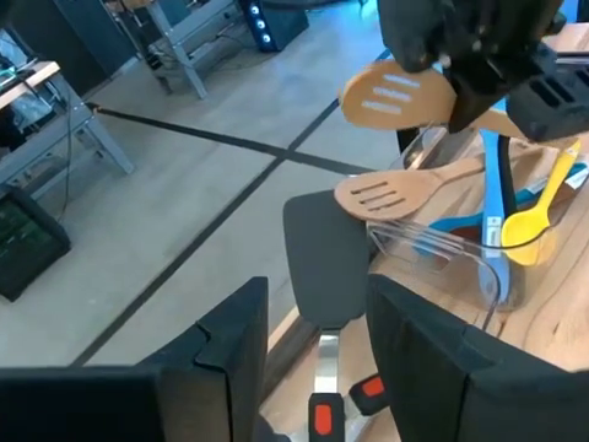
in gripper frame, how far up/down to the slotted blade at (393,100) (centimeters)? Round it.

The up/down move of the end effector in its own frame that lines it up with the slotted blade at (393,100) is 4 cm up.

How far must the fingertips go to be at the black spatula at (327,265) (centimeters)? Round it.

Measured from the fingertips, the black spatula at (327,265) is 24 cm away.

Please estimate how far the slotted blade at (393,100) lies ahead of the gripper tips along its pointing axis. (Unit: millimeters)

Along where the gripper points, the separation between its tips and the slotted blade at (393,100) is 208 mm.

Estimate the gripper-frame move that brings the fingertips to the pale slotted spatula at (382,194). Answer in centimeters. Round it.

The fingertips will meet the pale slotted spatula at (382,194) after a gripper-frame move of 7 cm right, 4 cm down and 24 cm forward.

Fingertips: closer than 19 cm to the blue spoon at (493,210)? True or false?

false

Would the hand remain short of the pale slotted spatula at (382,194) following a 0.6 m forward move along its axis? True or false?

false

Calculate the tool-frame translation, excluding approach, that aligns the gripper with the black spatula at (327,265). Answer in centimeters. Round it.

In the gripper's own frame, pointing the fingers straight at the black spatula at (327,265) calls for a shift of 3 cm right and 10 cm down.

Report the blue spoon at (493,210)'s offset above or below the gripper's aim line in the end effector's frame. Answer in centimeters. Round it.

The up/down offset of the blue spoon at (493,210) from the tool axis, in the gripper frame, is 6 cm down.

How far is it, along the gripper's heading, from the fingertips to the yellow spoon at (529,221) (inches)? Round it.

Only counting the approach direction, the yellow spoon at (529,221) is forward of the fingertip plane by 9 in.

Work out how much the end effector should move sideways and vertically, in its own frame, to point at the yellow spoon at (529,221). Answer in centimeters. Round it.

Aligning the claw with the yellow spoon at (529,221) in the tool frame takes 21 cm right and 6 cm down.

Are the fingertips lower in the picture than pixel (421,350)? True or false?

False.

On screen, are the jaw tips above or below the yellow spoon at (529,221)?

The jaw tips appear below the yellow spoon at (529,221) in the picture.

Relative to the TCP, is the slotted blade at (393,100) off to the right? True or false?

true

